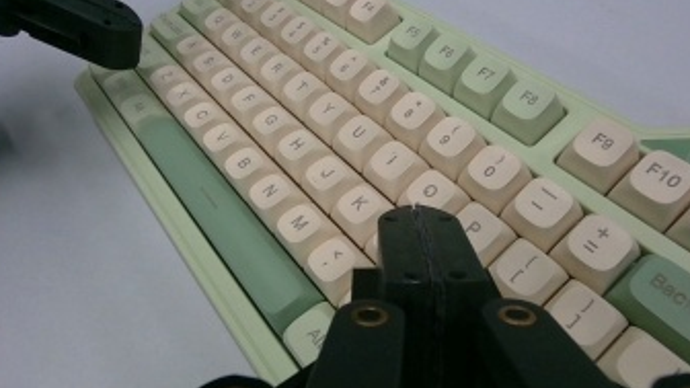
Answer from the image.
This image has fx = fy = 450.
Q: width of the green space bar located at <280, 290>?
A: 1.6 centimeters.
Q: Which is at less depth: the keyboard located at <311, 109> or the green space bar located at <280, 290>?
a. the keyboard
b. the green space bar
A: b
